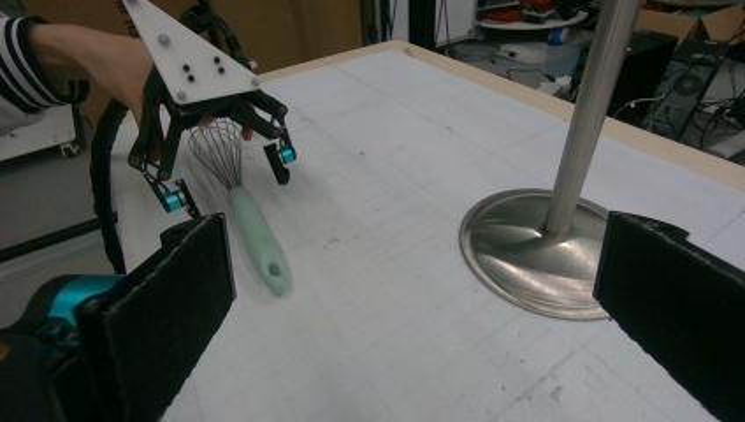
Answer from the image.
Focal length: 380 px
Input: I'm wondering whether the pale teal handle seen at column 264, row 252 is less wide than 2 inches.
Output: Yes.
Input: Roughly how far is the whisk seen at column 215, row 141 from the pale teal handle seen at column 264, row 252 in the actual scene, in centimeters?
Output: 25.3 centimeters.
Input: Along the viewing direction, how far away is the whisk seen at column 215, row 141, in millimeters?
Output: 490 millimeters.
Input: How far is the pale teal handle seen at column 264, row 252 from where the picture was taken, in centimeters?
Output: 30.2 centimeters.
